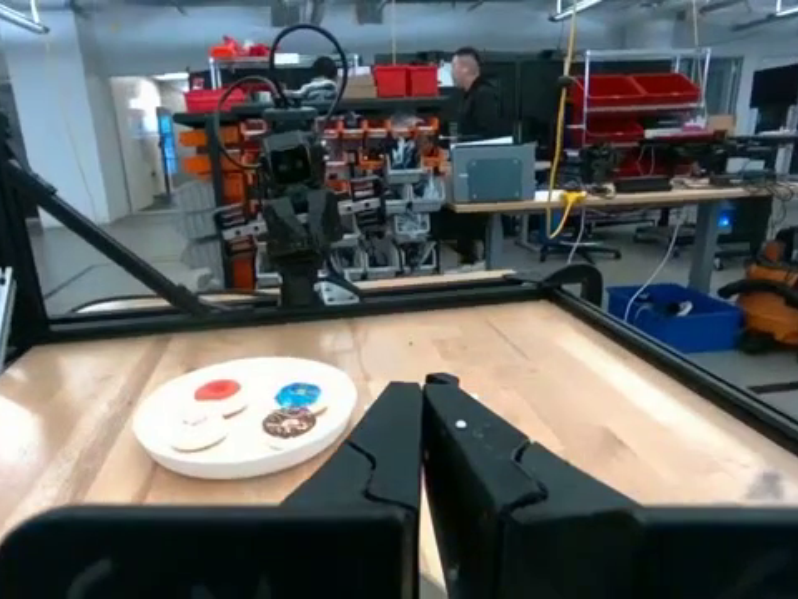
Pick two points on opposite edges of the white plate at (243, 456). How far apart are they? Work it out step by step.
Actual size ≈ 18.7 cm
Edge pixels: (135, 432), (355, 404)
Apparent size = √((355 - 135)² + (432 - 404)²) = 222 px
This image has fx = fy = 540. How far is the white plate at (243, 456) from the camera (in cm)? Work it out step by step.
Distance from the camera = focal length × actual size / apparent size = 540 × 18.7 / 222 = 45.5 cm
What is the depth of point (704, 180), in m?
2.723
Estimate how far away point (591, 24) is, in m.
4.843
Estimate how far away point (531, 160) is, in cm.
218.6
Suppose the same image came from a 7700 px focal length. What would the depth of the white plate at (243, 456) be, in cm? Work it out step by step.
Distance from the camera = focal length × actual size / apparent size = 7700 × 18.7 / 222 = 648.6 cm
